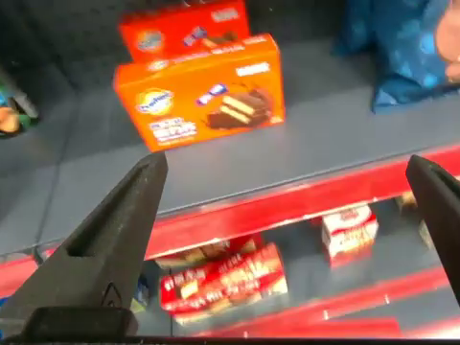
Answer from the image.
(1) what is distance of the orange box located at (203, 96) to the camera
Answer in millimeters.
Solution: About 384 millimeters.
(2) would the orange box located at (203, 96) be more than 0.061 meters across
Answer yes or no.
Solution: Yes.
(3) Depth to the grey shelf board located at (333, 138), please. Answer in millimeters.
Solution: About 400 millimeters.
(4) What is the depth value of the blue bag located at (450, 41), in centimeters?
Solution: About 36.4 centimeters.
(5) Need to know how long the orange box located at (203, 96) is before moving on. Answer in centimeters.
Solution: About 18.9 centimeters.
